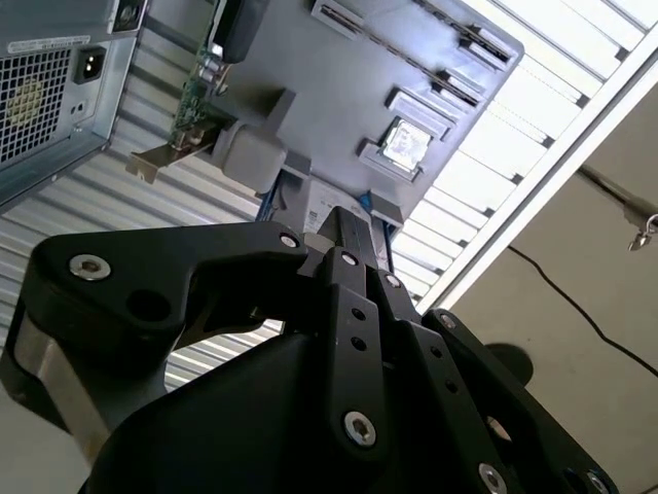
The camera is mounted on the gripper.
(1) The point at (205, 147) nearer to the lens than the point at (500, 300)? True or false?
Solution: true
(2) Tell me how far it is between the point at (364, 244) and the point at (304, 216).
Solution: 6.2 inches
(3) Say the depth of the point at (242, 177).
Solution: 8.7 inches
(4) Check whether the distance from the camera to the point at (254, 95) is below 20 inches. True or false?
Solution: true
